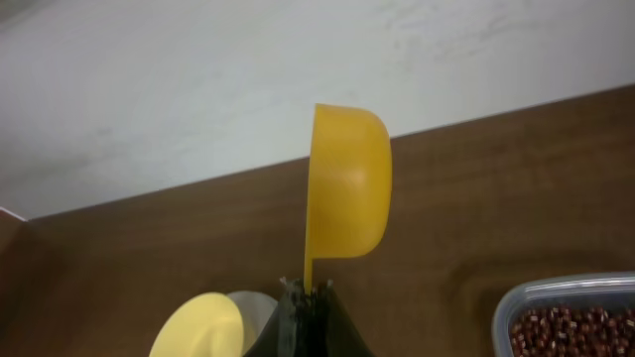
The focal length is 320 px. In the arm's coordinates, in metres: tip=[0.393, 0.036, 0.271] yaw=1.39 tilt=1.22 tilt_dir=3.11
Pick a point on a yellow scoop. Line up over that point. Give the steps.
Yellow scoop: pixel (349, 162)
Going straight down, the gripper lands: below the image
Error right in the image ≈ 0.020 m
Error up in the image ≈ 0.028 m
Image right, in the arm's axes = (cos(yaw), sin(yaw)) = (cos(1.39), sin(1.39)) = (0.180, 0.984)
Image up, in the arm's axes = (-sin(yaw), cos(yaw)) = (-0.984, 0.180)
Move = error right × image right + error up × image up = 0.020 × (0.180, 0.984) + 0.028 × (-0.984, 0.180) = (-0.024, 0.025) m
New position = tip + move = (0.393, 0.036) + (-0.024, 0.025) = (0.369, 0.061) m
Distance to move = √((-0.024)² + 0.025²) = 0.035 m
Already lined up (within 0.02 m)? 0.035 ≥ 0.02, so no
